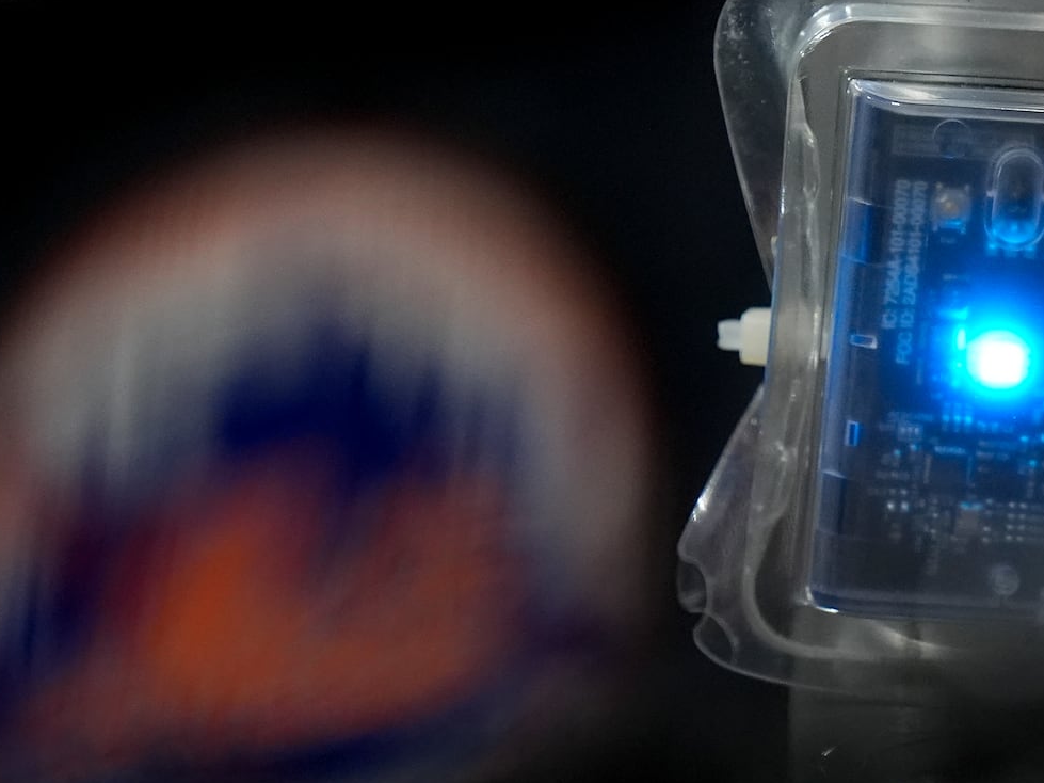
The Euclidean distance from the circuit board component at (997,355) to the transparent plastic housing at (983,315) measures 0.007 meters.
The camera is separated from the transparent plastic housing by 0.327 meters.
